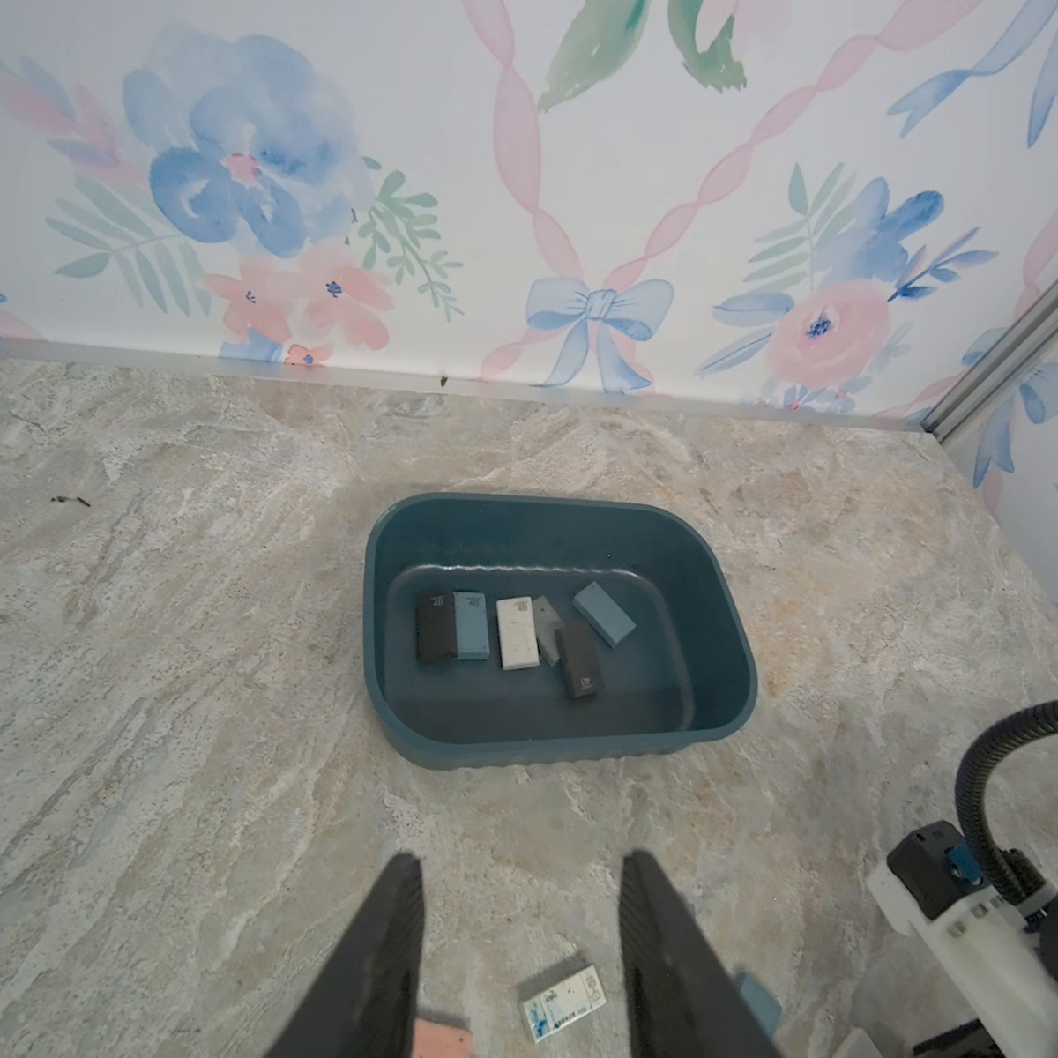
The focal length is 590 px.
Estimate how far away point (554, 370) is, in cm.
60.7
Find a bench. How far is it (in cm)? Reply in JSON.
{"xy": [57, 686], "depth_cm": 33.1}
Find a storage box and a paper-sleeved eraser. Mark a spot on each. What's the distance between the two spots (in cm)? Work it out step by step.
Storage box: at (562, 746), depth ~ 31.6 cm
Paper-sleeved eraser: at (562, 1003), depth ~ 30.0 cm
Offset across the image ~ 11.6 cm
Depth offset = 31.6 - 30.0 = 1.6 cm
Total distance = sqrt(offset across the image**2 + depth offset**2) = sqrt(11.6**2 + 1.6**2) = 11.7 cm
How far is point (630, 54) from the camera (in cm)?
41.5
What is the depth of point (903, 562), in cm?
58.2
